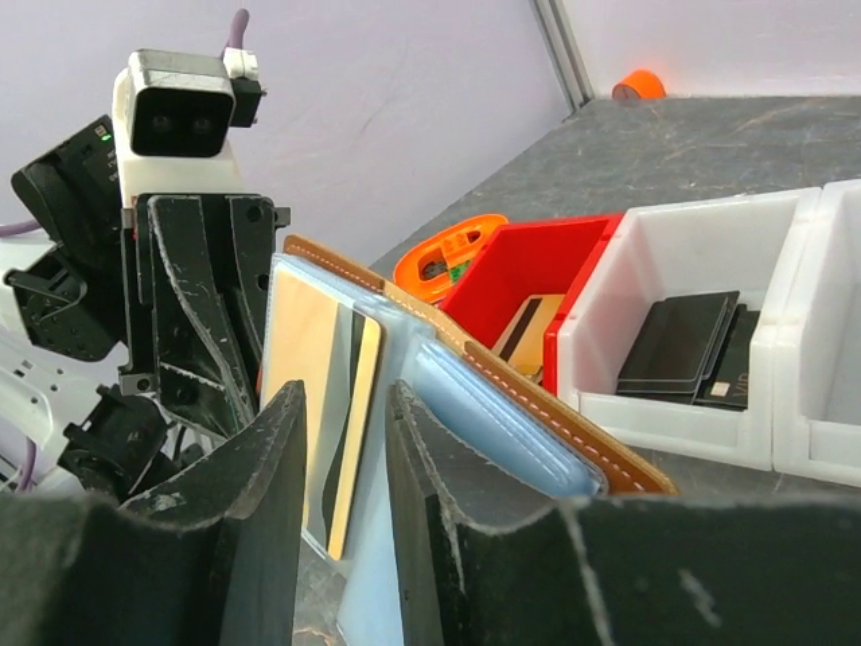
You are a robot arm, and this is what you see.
A gripper closing on the white bin seen at (717, 245) needs an opening of about 11.7 centimetres.
In this image, the depth of the white bin seen at (717, 245) is roughly 41.1 centimetres.
